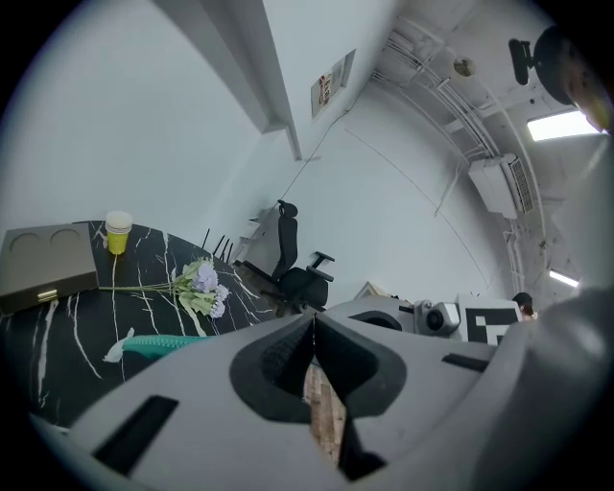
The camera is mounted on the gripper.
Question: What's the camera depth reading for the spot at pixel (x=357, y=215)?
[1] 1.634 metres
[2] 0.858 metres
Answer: 1

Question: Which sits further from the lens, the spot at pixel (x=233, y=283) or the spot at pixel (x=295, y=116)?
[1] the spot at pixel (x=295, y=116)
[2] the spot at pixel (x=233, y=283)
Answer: 1

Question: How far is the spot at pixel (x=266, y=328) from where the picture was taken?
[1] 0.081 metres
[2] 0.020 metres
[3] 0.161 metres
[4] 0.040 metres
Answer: 1

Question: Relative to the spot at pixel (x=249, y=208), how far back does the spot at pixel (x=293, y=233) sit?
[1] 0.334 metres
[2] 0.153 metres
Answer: 1

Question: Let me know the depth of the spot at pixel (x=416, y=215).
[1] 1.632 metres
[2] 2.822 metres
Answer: 1

